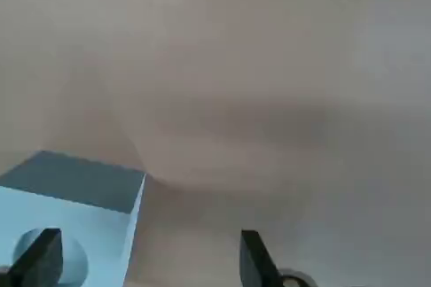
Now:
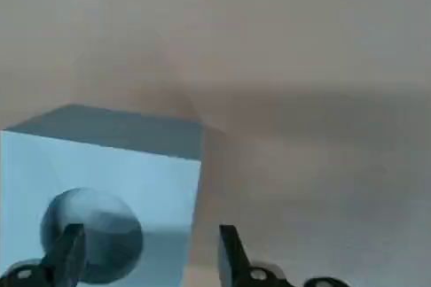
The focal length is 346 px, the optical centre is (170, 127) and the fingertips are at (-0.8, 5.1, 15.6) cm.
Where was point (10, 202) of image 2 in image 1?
out of view
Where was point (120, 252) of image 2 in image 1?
[71, 274]
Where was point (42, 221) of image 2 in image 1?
[13, 250]
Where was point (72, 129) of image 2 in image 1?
[41, 181]
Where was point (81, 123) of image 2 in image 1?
[48, 174]
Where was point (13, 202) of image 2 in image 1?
out of view
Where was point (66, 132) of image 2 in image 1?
[37, 184]
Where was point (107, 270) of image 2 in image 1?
out of view
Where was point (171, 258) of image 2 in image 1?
[111, 279]
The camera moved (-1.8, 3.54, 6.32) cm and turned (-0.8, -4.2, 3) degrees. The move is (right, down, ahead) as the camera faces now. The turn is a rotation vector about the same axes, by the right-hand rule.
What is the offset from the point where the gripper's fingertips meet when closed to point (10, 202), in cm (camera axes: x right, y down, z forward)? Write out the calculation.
Match in image 1: out of view, so can't triangulate
Estimated depth ≈ 15.9 cm
Right of the camera ≈ -7.5 cm
Down from the camera ≈ 3.5 cm
Offset = (right, down, depth) − fingertips = (-7.5, 3.5, 15.9) − (-0.8, 5.1, 15.6) = (-6.7, -1.6, 0.3) cm
Between the fingers? no
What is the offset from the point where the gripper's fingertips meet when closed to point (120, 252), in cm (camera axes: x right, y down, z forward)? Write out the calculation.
Match in image 1: (71, 274)
Lens distortion: small
Without the rotation = (71, 274) rotated by (0.8, 4.2, -3) degrees = (106, 270)
Parallax in y = 270 − 252 = 18 px
Pixels from centre = 270 − 127 = 143 px
Depth = (focal length × move down − pixels from centre × move ahead) / parallax = (346 × 3.54 − 143 × 6.32) / 18 = (1224.84 − 903.76) / 18 = 321.08 / 18 = 17.8 cm
Right of the camera ≈ -2.6 cm
Down from the camera ≈ 6.6 cm
Offset = (right, down, depth) − fingertips = (-2.6, 6.6, 17.8) − (-0.8, 5.1, 15.6) = (-1.8, 1.5, 2.2) cm
Between the fingers? no
